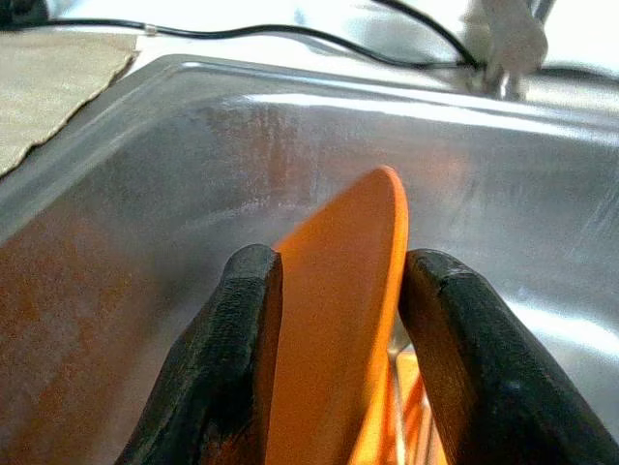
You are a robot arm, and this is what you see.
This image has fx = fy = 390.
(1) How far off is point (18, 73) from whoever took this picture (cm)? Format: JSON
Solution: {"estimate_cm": 23.8}
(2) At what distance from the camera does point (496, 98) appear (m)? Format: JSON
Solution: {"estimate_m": 0.292}
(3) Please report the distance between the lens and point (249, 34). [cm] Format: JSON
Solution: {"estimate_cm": 34.4}
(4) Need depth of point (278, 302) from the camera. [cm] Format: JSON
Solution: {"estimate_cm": 8.1}
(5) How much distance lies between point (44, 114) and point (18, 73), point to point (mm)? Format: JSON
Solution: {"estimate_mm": 63}
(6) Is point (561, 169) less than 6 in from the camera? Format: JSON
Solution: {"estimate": false}
